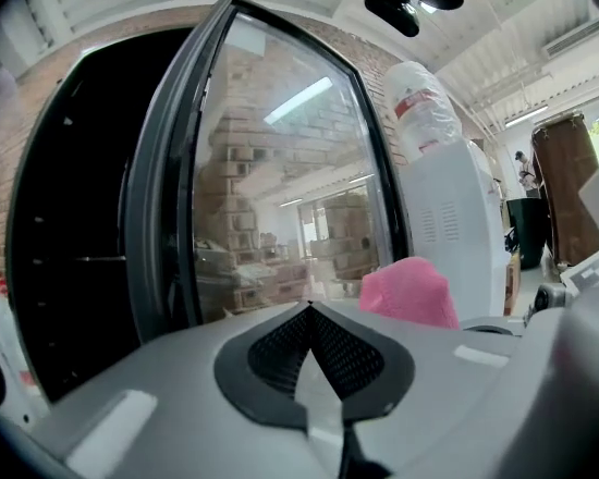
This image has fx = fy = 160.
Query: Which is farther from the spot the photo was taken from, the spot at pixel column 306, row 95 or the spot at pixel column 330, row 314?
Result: the spot at pixel column 306, row 95
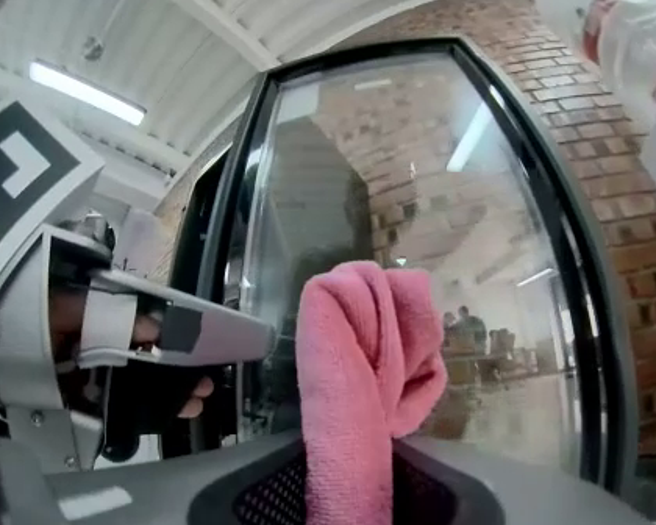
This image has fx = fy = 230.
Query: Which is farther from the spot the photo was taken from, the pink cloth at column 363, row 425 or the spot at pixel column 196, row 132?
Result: the spot at pixel column 196, row 132
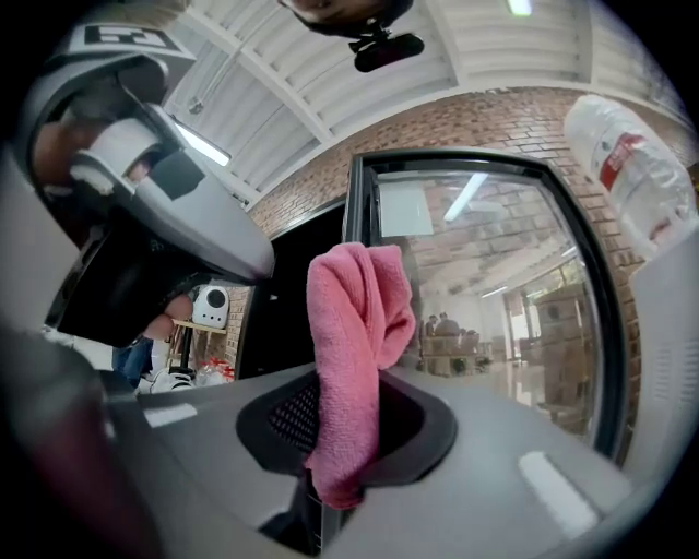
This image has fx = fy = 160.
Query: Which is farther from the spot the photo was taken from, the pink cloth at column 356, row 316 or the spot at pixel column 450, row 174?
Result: the spot at pixel column 450, row 174
